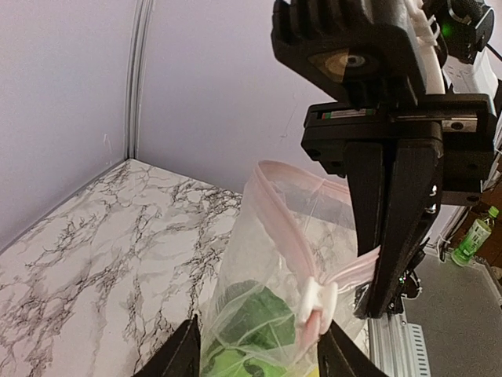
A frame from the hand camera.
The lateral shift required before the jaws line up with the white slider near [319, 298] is 0.9 inches right.
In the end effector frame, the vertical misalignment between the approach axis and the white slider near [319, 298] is 0.7 inches up.
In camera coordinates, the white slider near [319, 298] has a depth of 3.4 inches.
